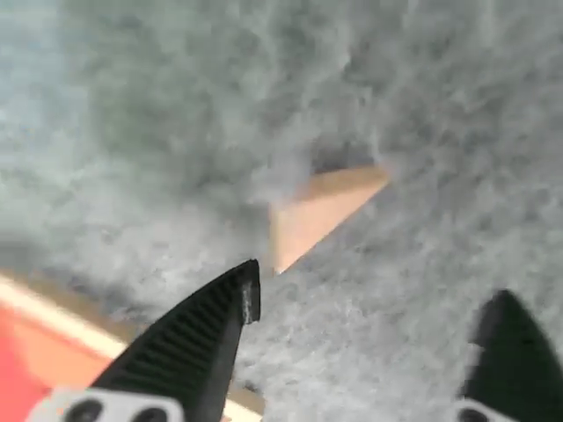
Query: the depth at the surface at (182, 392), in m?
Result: Around 0.079 m.
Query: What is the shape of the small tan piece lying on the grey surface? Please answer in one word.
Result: Triangle
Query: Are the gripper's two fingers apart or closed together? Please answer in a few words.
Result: Apart, with the gripper open
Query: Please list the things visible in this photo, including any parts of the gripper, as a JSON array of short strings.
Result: ["tan wooden piece", "mottled grey surface", "red object with a tan border", "black gripper fingers"]
